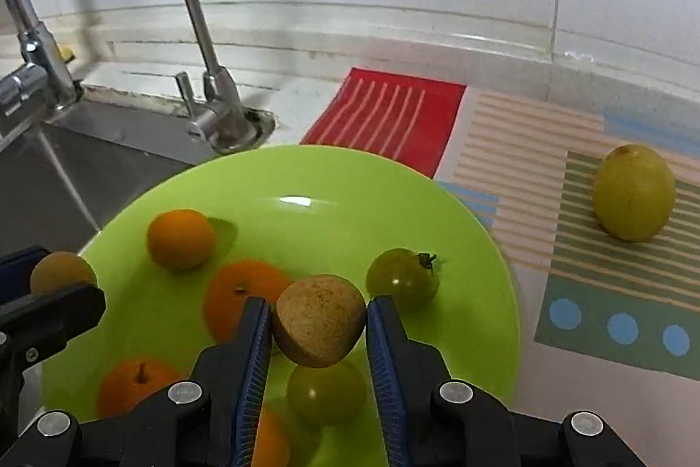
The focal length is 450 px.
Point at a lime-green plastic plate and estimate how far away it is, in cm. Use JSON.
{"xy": [305, 208], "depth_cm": 23.9}
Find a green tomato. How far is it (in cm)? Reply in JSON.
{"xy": [325, 397], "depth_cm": 14.5}
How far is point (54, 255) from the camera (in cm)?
14.7
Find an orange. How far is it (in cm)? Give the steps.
Location: (181, 238)
Edge pixels: (175, 210), (187, 270)
Apparent size = √((187 − 175)² + (270 − 210)²) = 61 px
Physical size ≈ 3.1 cm
Distance from the camera = focal length × physical size ÷ apparent size = 450 × 3.1 ÷ 61 = 22.9 cm
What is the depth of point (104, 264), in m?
0.215
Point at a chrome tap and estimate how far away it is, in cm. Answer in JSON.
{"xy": [222, 120], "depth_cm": 31.2}
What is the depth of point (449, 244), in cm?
19.7
